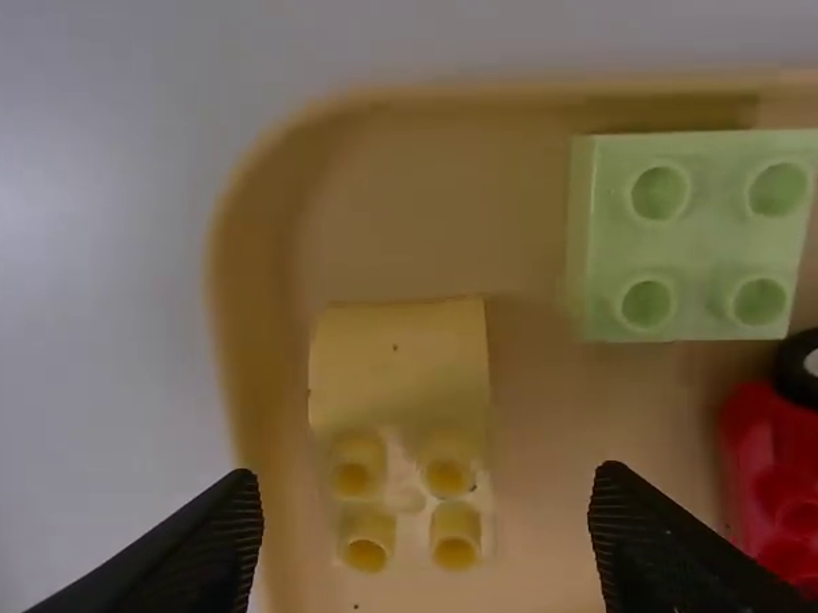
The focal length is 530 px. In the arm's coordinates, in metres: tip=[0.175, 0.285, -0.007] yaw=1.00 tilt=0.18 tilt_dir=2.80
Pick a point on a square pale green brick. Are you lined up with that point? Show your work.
Square pale green brick: at (701, 238)
Where the gripper would land: (427, 494)
Offset right in the image ≈ 0.041 m
Offset up in the image ≈ 0.047 m
Image right, in the arm's axes = (cos(yaw), sin(yaw)) = (cos(1.00), sin(1.00)) = (0.540, 0.841)
Image up, in the arm's axes = (-sin(yaw), cos(yaw)) = (-0.841, 0.540)
Move = offset right × image right + offset up × image up = 0.041 × (0.540, 0.841) + 0.047 × (-0.841, 0.540) = (-0.017, 0.060) m
Target = tip + move = (0.175, 0.285) + (-0.017, 0.060) = (0.158, 0.345) m
Length of the move = √((-0.017)² + 0.060²) = 0.062 m
Lined up (within 0.02 m)? 0.062 ≥ 0.02, so no
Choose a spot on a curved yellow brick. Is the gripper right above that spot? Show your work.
Curved yellow brick: at (398, 365)
Where the gripper would land: (427, 494)
Offset right in the image ≈ -0.005 m
Offset up in the image ≈ 0.024 m
Image right, in the arm's axes = (cos(yaw), sin(yaw)) = (cos(1.00), sin(1.00)) = (0.540, 0.841)
Image up, in the arm's axes = (-sin(yaw), cos(yaw)) = (-0.841, 0.540)
Move = offset right × image right + offset up × image up = -0.005 × (0.540, 0.841) + 0.024 × (-0.841, 0.540) = (-0.023, 0.009) m
Target = tip + move = (0.175, 0.285) + (-0.023, 0.009) = (0.152, 0.294) m
Length of the move = √((-0.023)² + 0.009²) = 0.025 m
Lined up (within 0.02 m)? 0.025 ≥ 0.02, so no
